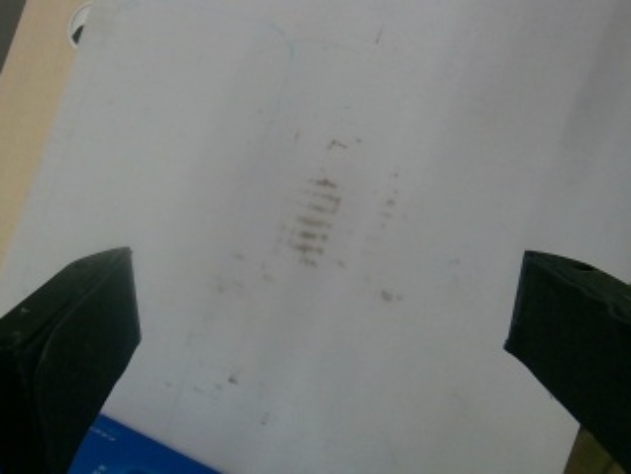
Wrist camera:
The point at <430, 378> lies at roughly 34.2 centimeters from the camera.
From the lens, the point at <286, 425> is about 34.8 centimeters away.
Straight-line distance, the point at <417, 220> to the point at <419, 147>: 5.9 centimeters.
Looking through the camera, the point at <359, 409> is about 34.4 centimeters away.
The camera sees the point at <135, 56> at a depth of 37.8 centimeters.
